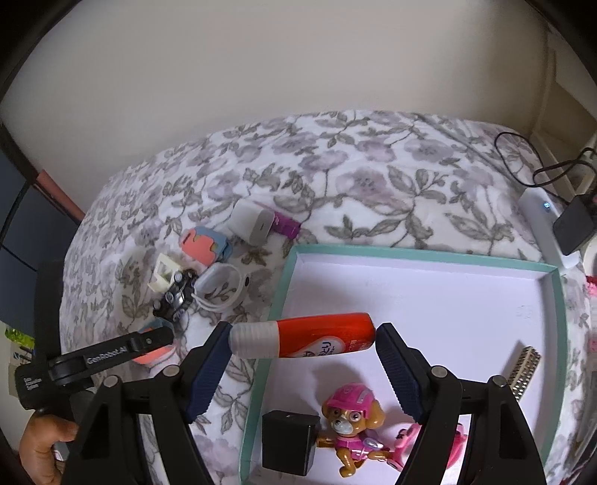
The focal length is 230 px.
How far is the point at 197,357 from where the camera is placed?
0.078m

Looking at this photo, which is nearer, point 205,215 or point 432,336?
point 432,336

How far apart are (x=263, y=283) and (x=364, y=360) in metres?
0.126

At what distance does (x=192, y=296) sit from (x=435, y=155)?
0.366 m

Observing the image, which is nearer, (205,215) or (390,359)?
(390,359)

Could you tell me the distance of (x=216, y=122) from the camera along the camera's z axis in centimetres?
43.0

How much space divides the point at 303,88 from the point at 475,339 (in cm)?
46.7

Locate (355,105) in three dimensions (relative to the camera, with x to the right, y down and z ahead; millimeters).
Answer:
(98, -295, 351)

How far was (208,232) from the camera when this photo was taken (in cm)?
27.2

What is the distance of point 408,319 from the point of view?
0.181 metres

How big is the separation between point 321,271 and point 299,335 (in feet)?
0.398

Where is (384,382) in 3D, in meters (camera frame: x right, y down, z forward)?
(0.067, 0.099, 0.162)

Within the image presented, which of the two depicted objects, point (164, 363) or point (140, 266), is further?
point (140, 266)

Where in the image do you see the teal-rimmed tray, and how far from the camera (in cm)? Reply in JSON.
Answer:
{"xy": [422, 254], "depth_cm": 18.1}

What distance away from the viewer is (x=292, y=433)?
13.6 cm

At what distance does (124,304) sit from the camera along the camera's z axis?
0.280 m

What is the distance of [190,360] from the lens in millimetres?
76

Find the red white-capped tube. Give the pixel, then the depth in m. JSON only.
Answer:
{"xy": [304, 336], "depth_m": 0.105}

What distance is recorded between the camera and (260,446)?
154mm
